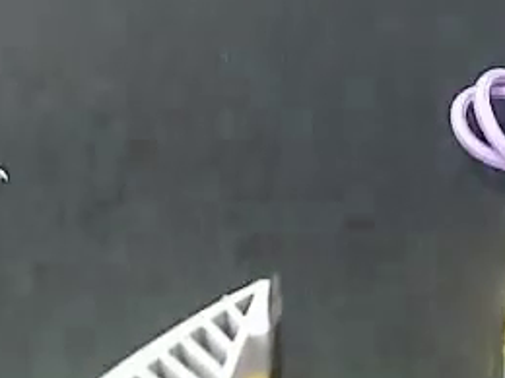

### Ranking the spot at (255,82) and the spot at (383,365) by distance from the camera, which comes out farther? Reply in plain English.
Comparing how far the spot at (255,82) and the spot at (383,365) are from the camera, the farther is the spot at (255,82).

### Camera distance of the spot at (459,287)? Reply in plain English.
From the look of it, the spot at (459,287) is 29.2 cm from the camera.

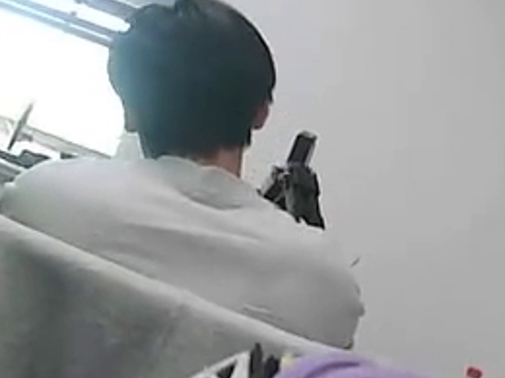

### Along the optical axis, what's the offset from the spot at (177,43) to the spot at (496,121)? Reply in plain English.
From the camera, the spot at (496,121) is more distant than the spot at (177,43) by 117.3 cm.

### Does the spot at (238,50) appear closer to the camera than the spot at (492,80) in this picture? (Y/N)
Y.

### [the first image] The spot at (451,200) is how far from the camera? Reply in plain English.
From the look of it, the spot at (451,200) is 30.8 cm from the camera.

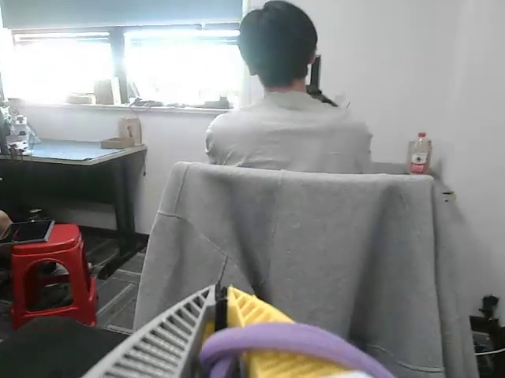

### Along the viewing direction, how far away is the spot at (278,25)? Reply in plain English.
Relative to the camera, the spot at (278,25) sits at a depth of 70.4 cm.

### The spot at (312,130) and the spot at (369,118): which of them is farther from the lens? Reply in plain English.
Seen from the camera, of the spot at (312,130) and the spot at (369,118) the further one is the spot at (369,118).

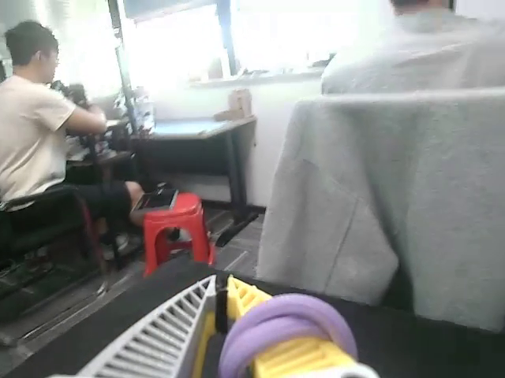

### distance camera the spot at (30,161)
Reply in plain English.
The camera is separated from the spot at (30,161) by 146.8 cm.

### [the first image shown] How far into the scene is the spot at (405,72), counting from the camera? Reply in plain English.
Measured from the camera, the spot at (405,72) is 33.5 cm away.

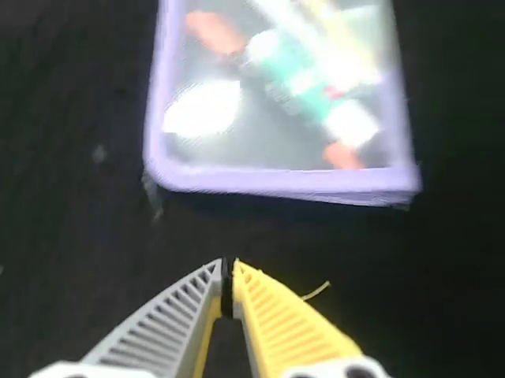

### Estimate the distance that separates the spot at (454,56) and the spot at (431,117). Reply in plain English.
The Euclidean distance from the spot at (454,56) to the spot at (431,117) measures 4.2 cm.

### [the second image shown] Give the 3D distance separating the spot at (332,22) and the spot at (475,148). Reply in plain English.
The spot at (475,148) lies at a distance from the spot at (332,22) of about 45.6 cm.

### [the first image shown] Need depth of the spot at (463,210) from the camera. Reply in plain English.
The distance from the camera to the spot at (463,210) comes out to 30.5 cm.

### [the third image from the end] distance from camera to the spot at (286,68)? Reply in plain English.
The distance from the camera to the spot at (286,68) is 73.0 cm.

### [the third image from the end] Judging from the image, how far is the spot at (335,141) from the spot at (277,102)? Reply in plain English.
The spot at (335,141) and the spot at (277,102) sit about 14.6 cm from each other.

